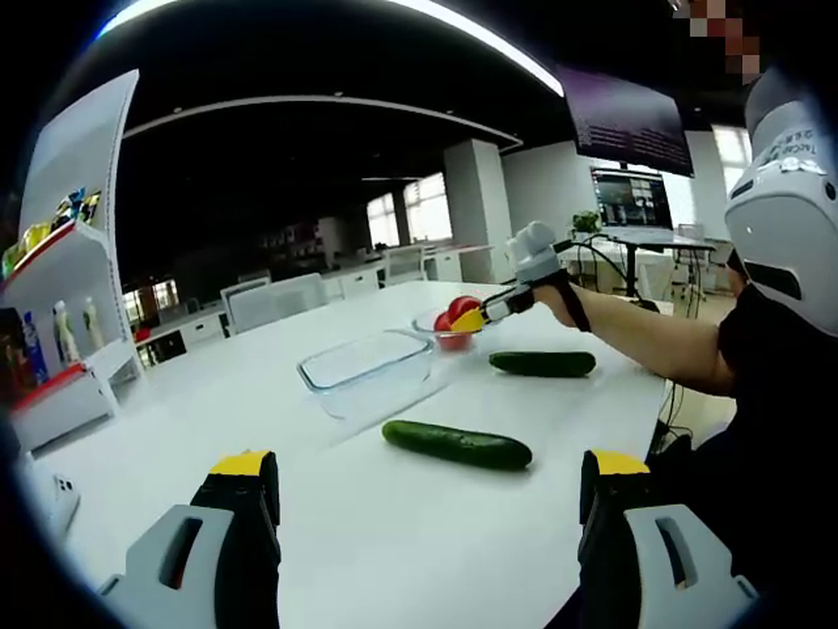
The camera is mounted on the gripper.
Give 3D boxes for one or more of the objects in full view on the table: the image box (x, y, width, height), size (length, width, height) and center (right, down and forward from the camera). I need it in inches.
- green cucumber: [382, 421, 151, 49]; [5.9, 0.9, 1.2]; [1.3, 5.2, 9.6] in

